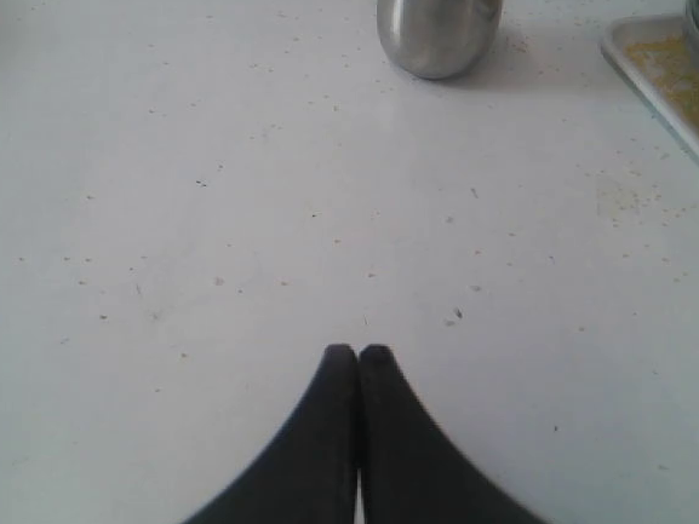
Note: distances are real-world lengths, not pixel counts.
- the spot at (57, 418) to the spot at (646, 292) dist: 10.3 in
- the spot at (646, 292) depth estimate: 11.1 in
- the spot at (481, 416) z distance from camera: 9.6 in
